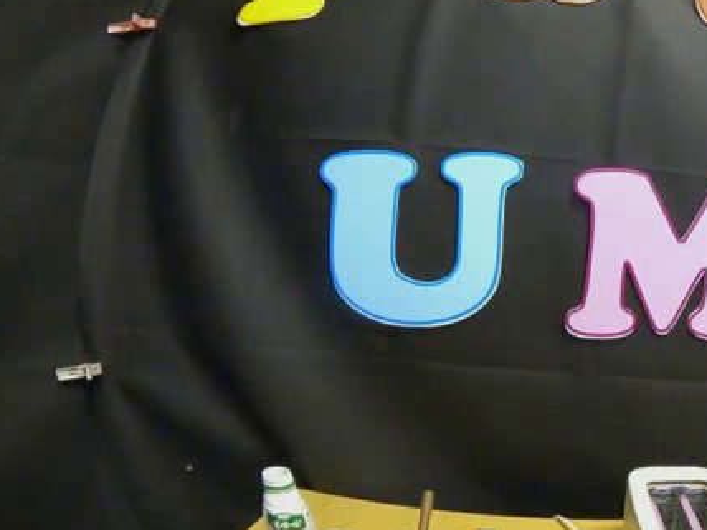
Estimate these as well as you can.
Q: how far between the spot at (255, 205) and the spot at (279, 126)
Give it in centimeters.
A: 14.2 cm
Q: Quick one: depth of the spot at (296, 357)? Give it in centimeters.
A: 83.3 cm
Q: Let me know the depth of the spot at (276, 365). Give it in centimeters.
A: 84.2 cm
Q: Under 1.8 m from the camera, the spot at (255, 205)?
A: yes
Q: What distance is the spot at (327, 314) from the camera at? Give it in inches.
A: 32.2 in
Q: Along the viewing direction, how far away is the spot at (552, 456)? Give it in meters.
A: 0.742 m
